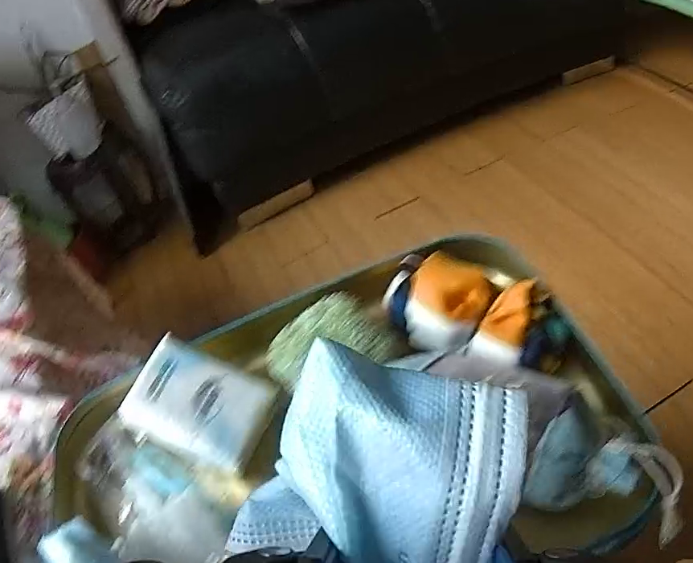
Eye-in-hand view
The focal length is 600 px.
From the viewpoint of this photo, the teal-rimmed tin tray at pixel <614, 406> is 24.1 centimetres away.
From where the picture was taken, the surface at <353, 513> is about 10.7 centimetres away.
The camera is separated from the surface at <687, 448> by 58.3 centimetres.
Looking through the camera, the light blue surgical mask at pixel <405, 478> is about 10.6 centimetres away.
Measured from the camera, the white box at pixel <200, 402> is 30.0 centimetres away.
The depth at the surface at <353, 116> is 106.9 centimetres.
Measured point to point, the light blue surgical mask at pixel <405, 478> and the surface at <353, 116> are 102.0 centimetres apart.
